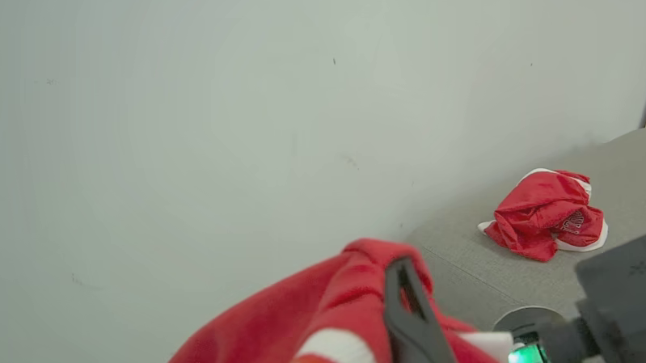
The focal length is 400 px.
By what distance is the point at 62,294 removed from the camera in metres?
0.521

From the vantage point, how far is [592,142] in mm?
1244

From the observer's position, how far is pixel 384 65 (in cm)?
70.1

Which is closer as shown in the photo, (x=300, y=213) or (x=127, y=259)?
(x=127, y=259)

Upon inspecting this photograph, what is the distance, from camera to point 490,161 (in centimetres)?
95.6

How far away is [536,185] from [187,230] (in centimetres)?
52.0

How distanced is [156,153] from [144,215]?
0.281 feet

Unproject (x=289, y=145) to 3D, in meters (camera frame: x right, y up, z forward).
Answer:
(-0.051, 0.056, 0.643)

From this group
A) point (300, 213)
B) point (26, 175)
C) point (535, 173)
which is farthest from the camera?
point (300, 213)

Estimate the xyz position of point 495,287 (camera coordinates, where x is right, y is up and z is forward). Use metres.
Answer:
(0.247, -0.151, 0.528)

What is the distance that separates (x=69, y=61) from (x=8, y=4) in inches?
2.70

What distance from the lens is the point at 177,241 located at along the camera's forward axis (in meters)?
0.585

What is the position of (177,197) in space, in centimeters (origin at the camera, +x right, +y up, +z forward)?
(-19.8, -2.4, 57.0)

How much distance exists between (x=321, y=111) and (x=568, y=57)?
0.767 metres

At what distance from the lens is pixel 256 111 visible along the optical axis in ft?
1.966

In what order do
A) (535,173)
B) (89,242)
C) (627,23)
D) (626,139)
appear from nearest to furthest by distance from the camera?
(89,242) → (535,173) → (626,139) → (627,23)

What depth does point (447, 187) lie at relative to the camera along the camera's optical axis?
2.931 ft

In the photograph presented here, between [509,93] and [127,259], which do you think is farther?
[509,93]

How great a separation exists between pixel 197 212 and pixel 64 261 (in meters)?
0.171

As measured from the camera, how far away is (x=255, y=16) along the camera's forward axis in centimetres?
56.4

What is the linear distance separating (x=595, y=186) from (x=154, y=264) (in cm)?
77.9

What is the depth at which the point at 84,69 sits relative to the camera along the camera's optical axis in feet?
1.571

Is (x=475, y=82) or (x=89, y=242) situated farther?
(x=475, y=82)
